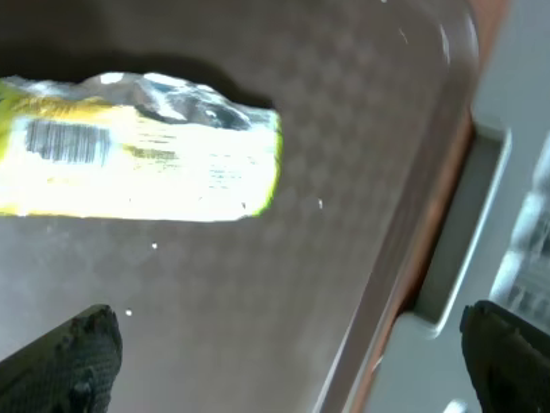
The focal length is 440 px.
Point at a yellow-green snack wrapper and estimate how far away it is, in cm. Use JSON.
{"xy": [124, 145], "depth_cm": 15.4}
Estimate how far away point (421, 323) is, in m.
0.320
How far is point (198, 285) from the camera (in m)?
0.214
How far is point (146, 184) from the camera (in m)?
0.163
